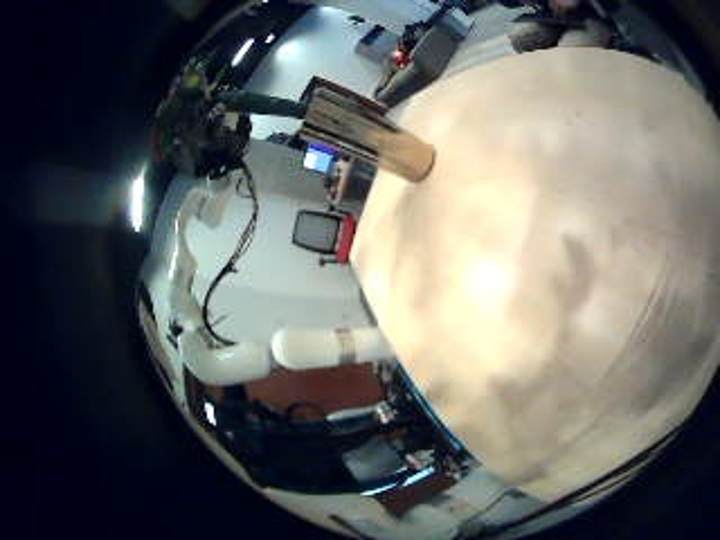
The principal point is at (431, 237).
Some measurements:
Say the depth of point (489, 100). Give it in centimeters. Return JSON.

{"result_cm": 27.8}

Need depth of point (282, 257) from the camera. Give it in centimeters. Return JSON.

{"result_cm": 158.8}

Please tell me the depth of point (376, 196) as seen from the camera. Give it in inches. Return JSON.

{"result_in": 23.2}

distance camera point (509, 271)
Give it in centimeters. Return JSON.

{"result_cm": 20.3}

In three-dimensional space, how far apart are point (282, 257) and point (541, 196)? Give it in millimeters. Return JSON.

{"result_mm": 2413}

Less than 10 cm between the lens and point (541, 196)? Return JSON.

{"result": false}

